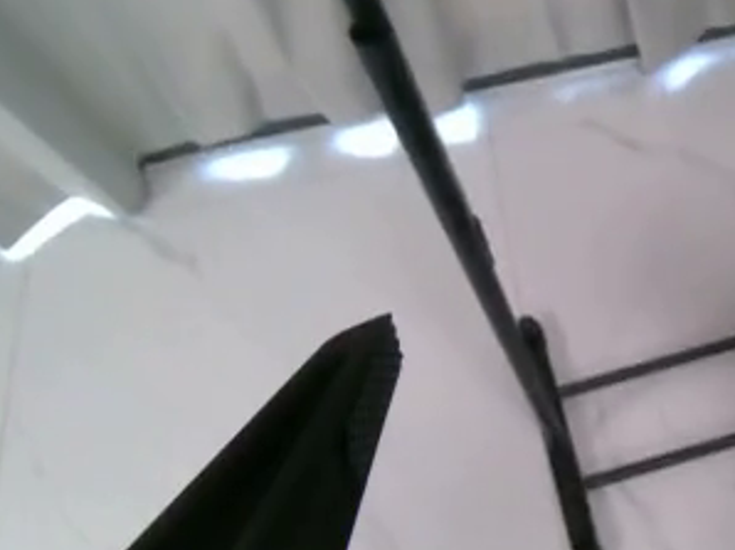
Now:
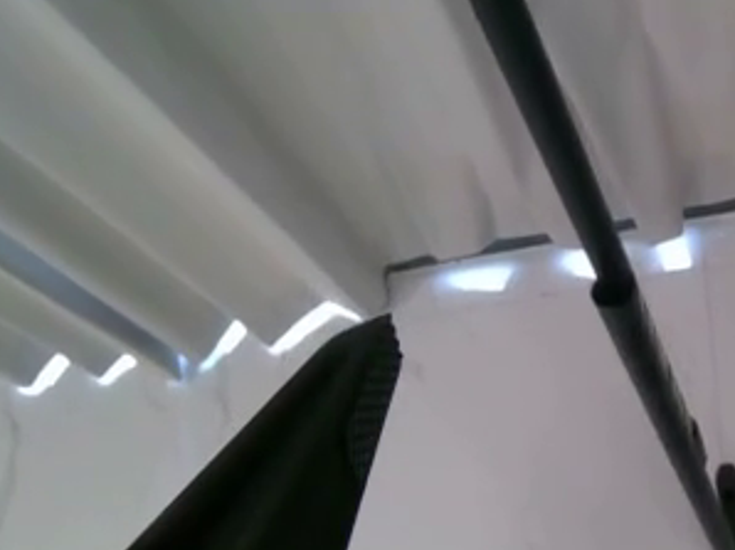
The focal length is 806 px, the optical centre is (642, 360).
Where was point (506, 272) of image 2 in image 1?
[280, 155]
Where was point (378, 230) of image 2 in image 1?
[127, 117]
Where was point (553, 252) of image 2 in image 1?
[330, 133]
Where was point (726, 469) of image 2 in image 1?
[526, 322]
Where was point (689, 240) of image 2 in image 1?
[472, 112]
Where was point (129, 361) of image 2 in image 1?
out of view
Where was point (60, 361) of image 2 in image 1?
out of view
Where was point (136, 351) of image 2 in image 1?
out of view
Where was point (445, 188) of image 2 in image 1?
[200, 63]
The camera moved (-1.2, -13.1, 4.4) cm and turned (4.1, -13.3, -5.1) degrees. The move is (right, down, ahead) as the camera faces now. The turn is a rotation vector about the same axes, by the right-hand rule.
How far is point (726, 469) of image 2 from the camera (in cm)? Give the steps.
Match in image 1: (526, 322)
Lens distortion: small
With the camera's turn undone = (526, 322) rotated by (-4.1, 13.3, 5.1) degrees = (715, 378)
Parallax in y = 378 − 469 = -91 px
Pixels from centre = 378 − 360 = 18 px
Depth = (focal length × move down − pixels from centre × move ahead) ÷ parallax = (806 × (-13.1) − 18 × 4.4) ÷ (-91) = (-10558.6 − 79.2) ÷ (-91) = -10637.8 ÷ (-91) = 116.9 cm
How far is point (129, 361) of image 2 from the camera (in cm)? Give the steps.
Match in image 1: out of view, so can't triangulate
Estimated depth ≈ 155.6 cm
